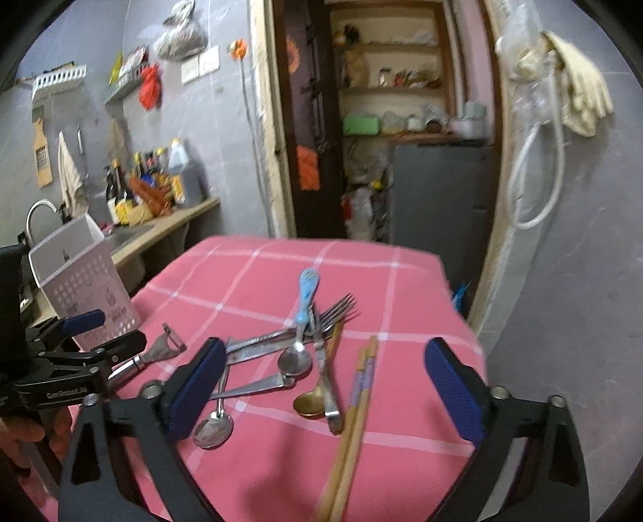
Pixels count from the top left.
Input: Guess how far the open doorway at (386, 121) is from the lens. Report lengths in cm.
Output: 155.7 cm
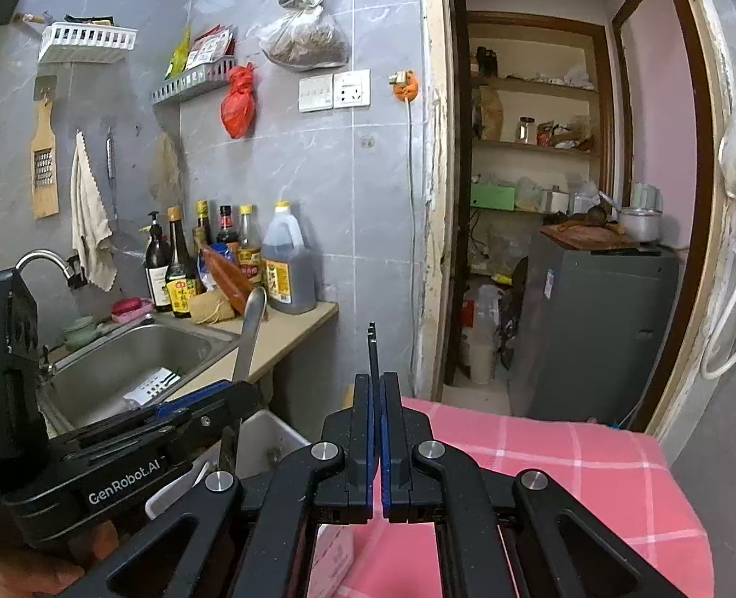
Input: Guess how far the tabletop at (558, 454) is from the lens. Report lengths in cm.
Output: 33.0 cm
